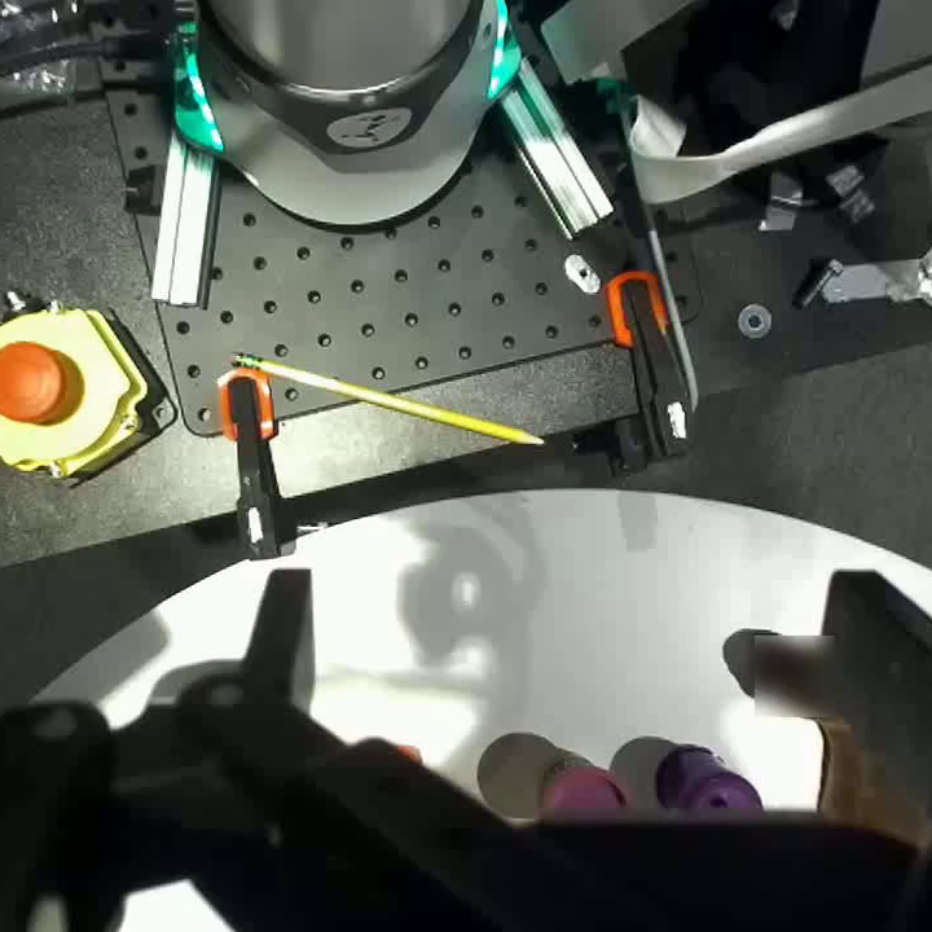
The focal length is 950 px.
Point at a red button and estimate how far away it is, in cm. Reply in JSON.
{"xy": [45, 390], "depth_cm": 45.8}
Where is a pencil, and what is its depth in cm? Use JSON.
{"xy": [400, 404], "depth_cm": 53.5}
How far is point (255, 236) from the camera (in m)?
0.54
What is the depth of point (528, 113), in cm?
51.9
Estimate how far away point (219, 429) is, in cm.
54.7
